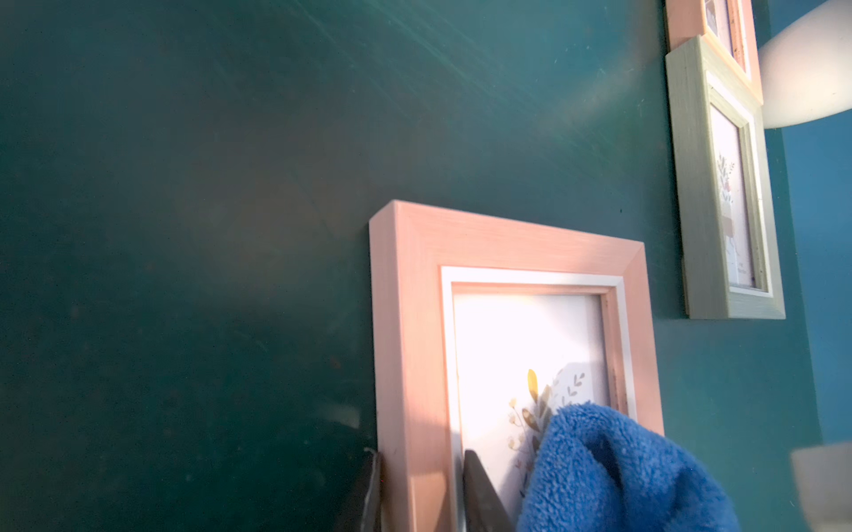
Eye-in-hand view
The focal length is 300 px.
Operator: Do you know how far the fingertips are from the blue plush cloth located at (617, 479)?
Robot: 7.1 cm
